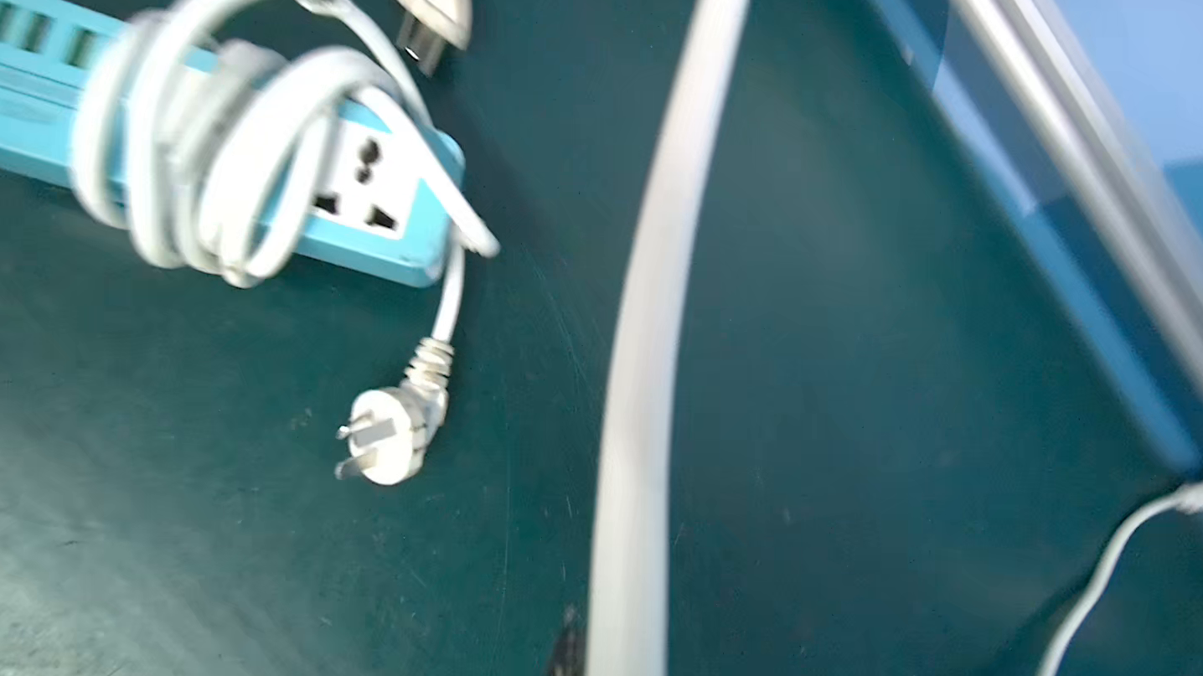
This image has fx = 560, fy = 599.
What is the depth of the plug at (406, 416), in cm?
21.7
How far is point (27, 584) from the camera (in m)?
0.193
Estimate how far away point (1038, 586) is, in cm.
37.7
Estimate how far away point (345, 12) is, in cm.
19.4
